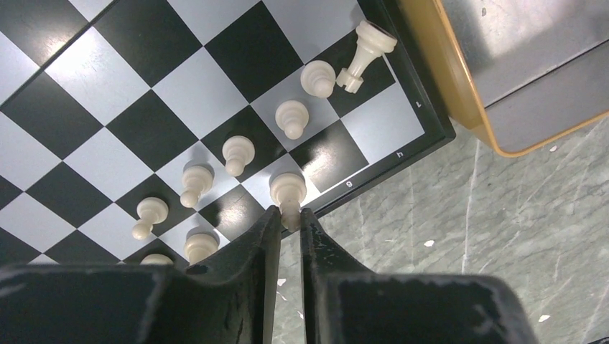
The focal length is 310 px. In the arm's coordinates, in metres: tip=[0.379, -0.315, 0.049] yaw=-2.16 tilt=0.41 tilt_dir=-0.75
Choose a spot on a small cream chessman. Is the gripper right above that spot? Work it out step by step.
Small cream chessman: pixel (377, 43)
Spot straight below the gripper: (290, 192)
Offset right in the picture ≈ 0.036 m
Offset up in the picture ≈ 0.074 m
Picture right, in the arm's axes = (cos(yaw), sin(yaw)) = (cos(-2.16), sin(-2.16)) = (-0.556, -0.831)
Picture up, in the arm's axes = (-sin(yaw), cos(yaw)) = (0.831, -0.556)
Move = offset right × picture right + offset up × picture up = 0.036 × (-0.556, -0.831) + 0.074 × (0.831, -0.556) = (0.041, -0.071) m
New position = tip + move = (0.379, -0.315) + (0.041, -0.071) = (0.420, -0.386) m
Distance to move = √(0.041² + (-0.071)²) = 0.082 m
Lined up (within 0.02 m)? 0.082 ≥ 0.02, so no
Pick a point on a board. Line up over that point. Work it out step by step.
Board: pixel (144, 78)
Spot straight below the gripper: (290, 192)
Offset right in the picture ≈ -0.064 m
Offset up in the picture ≈ 0.058 m
Picture right, in the arm's axes = (cos(yaw), sin(yaw)) = (cos(-2.16), sin(-2.16)) = (-0.556, -0.831)
Picture up, in the arm's axes = (-sin(yaw), cos(yaw)) = (0.831, -0.556)
Move = offset right × picture right + offset up × picture up = -0.064 × (-0.556, -0.831) + 0.058 × (0.831, -0.556) = (0.084, 0.021) m
New position = tip + move = (0.379, -0.315) + (0.084, 0.021) = (0.463, -0.294) m
Distance to move = √(0.084² + 0.021²) = 0.087 m
Lined up before moving (within 0.02 m)? 0.087 ≥ 0.02, so no
